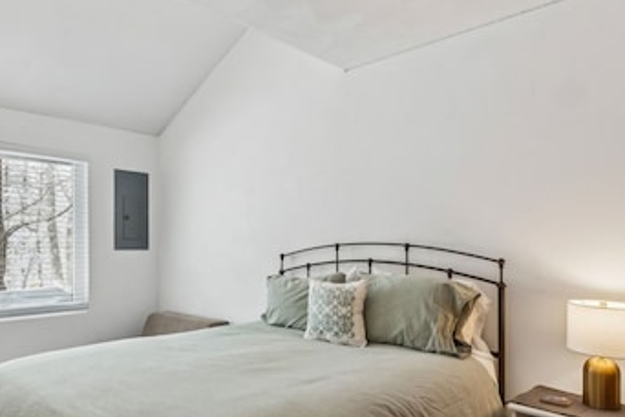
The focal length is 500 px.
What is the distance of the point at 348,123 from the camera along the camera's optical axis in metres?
3.54

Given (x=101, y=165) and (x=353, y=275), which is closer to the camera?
(x=353, y=275)

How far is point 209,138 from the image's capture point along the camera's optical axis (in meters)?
4.44

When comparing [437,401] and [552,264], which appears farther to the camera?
[552,264]

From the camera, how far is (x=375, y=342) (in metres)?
2.74

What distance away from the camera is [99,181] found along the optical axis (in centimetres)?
440

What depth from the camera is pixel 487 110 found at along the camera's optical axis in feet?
9.83

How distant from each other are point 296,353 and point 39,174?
3029mm

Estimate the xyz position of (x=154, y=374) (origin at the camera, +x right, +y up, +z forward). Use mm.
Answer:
(-653, -683, 1938)

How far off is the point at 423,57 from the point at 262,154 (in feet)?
4.56

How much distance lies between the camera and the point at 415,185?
322 cm

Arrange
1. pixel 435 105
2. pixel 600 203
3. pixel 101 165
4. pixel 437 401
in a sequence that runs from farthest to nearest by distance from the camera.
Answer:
pixel 101 165, pixel 435 105, pixel 600 203, pixel 437 401

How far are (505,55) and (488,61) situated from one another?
8 cm

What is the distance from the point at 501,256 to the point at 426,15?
52.9 inches

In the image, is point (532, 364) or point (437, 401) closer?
point (437, 401)

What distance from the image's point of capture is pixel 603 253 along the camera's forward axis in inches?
103

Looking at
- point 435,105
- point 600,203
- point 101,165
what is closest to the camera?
point 600,203

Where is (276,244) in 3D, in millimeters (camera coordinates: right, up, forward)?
(-300, -284, 3860)

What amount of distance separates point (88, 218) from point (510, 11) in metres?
3.52

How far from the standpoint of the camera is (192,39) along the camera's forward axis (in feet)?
13.3

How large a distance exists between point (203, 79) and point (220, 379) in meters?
3.24

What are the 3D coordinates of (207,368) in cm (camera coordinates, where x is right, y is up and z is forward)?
(-46, -69, 207)

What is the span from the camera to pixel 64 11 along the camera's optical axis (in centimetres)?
330
